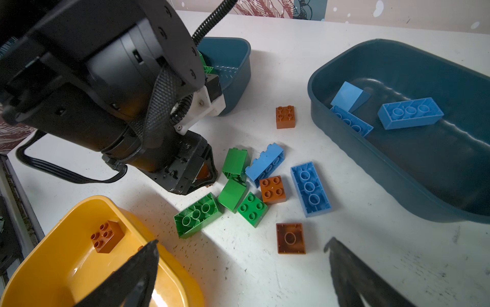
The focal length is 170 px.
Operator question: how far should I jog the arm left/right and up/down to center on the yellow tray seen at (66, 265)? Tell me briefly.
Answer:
Roughly 268 mm to the left and 176 mm down.
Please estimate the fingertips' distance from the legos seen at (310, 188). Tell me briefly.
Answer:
173 mm from the fingertips.
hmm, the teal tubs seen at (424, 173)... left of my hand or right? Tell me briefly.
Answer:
Right!
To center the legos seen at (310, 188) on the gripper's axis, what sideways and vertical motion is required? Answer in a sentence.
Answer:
Aligning the claw with the legos seen at (310, 188) in gripper coordinates takes 94 mm to the right and 65 mm down.
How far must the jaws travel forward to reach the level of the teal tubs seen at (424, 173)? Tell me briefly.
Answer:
125 mm forward.
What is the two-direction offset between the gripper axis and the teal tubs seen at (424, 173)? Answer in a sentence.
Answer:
The sideways and vertical offset from the gripper's axis to the teal tubs seen at (424, 173) is 239 mm to the right and 39 mm down.
